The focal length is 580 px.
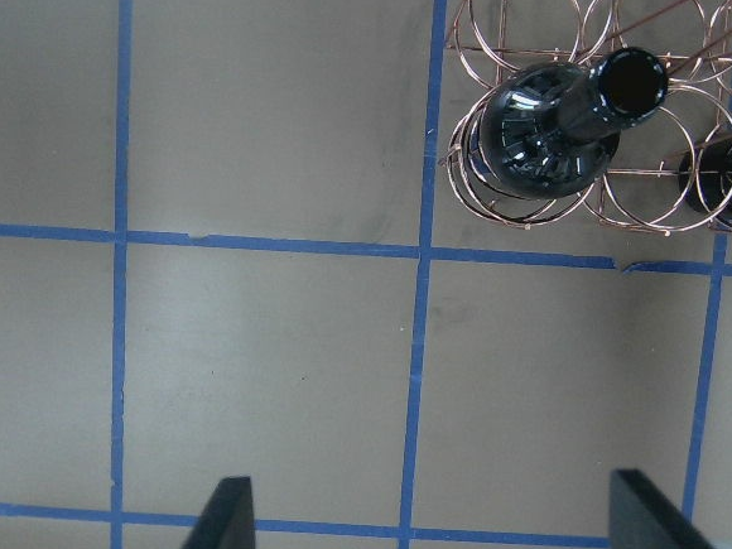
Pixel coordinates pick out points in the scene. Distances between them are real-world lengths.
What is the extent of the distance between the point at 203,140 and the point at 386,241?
0.165 meters

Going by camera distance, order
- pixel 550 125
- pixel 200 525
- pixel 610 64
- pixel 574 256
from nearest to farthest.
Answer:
pixel 200 525 → pixel 610 64 → pixel 550 125 → pixel 574 256

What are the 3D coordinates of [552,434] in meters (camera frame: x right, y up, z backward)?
(0.155, -0.134, -0.483)

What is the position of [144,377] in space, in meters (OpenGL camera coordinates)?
(-0.183, -0.085, -0.490)

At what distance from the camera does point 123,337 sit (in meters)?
0.487

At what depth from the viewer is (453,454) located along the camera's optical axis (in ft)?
1.601

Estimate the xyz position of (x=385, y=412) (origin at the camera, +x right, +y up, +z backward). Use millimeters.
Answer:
(16, -114, -486)

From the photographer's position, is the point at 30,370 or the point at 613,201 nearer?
the point at 613,201

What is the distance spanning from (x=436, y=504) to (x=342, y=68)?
365mm

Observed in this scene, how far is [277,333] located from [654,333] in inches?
12.17

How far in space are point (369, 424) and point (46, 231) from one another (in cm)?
30.5

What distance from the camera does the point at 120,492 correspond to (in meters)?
0.503

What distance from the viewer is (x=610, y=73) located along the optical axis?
204 mm

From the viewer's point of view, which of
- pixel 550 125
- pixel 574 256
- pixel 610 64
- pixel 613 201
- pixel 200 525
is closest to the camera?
pixel 200 525

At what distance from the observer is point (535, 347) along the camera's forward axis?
0.475m

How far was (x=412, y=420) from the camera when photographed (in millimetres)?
486

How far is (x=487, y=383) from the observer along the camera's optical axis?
48.0cm

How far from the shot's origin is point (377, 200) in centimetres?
46.6

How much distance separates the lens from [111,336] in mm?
487

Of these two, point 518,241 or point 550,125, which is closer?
point 550,125

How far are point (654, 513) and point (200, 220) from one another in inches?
16.24

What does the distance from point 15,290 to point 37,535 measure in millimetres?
212

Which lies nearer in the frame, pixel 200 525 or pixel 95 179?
pixel 200 525
